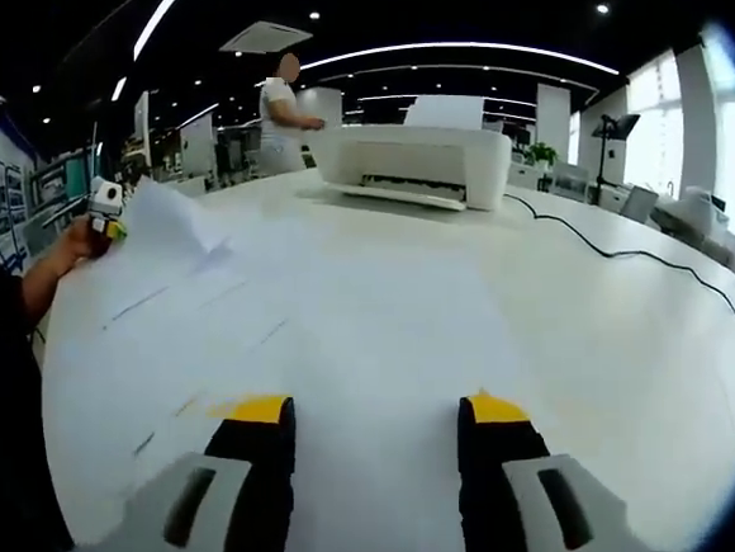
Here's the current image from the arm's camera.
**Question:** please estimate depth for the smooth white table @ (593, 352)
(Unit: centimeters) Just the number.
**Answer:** 13.3

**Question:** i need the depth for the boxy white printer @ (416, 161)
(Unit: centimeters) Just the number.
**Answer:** 47.4

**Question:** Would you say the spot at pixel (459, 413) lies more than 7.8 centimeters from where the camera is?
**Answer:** Yes

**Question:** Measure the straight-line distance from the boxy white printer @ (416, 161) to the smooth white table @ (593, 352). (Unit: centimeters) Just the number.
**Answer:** 44.2

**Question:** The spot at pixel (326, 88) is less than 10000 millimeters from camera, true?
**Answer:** Yes

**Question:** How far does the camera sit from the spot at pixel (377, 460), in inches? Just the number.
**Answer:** 3.7

